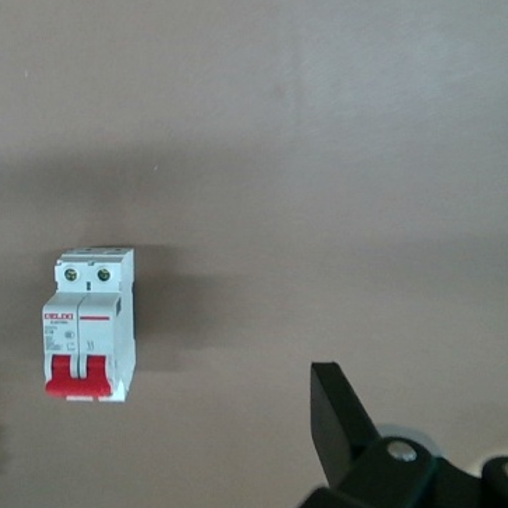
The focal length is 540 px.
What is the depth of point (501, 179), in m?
0.315
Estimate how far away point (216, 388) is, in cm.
33.9
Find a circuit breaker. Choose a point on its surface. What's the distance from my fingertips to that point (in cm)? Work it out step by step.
Where the fingertips would meet: at (151, 374), depth ≈ 16.4 cm
Circuit breaker: at (88, 315), depth ≈ 27.3 cm
Forward = object depth − fingertip depth = 27.3 − 16.4 = 10.9 cm
Right of the fingertips ≈ -3.9 cm
Down from the fingertips ≈ 1.0 cm
Total distance = √(forward² + right² + down²) = √(10.9² + (-3.9)² + 1.0²) = 11.6 cm
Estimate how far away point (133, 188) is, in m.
0.331
